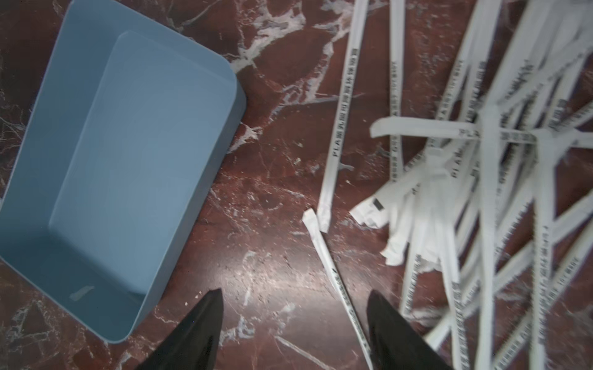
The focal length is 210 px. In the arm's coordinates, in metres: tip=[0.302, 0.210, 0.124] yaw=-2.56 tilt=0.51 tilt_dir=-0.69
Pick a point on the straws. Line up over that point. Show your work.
Straws: at (430, 186)
Spot straight below the gripper: (310, 241)
Offset right in the picture ≈ 0.099 m
Offset up in the picture ≈ 0.051 m
Picture right, in the arm's axes = (cos(yaw), sin(yaw)) = (cos(-2.56), sin(-2.56)) = (-0.836, -0.549)
Picture up, in the arm's axes = (-sin(yaw), cos(yaw)) = (0.549, -0.836)
Move = offset right × picture right + offset up × picture up = 0.099 × (-0.836, -0.549) + 0.051 × (0.549, -0.836) = (-0.055, -0.097) m
New position = tip + move = (0.302, 0.210) + (-0.055, -0.097) = (0.247, 0.113) m
Distance to move = √((-0.055)² + (-0.097)²) = 0.112 m
Lined up already (within 0.02 m)? 0.112 ≥ 0.02, so no
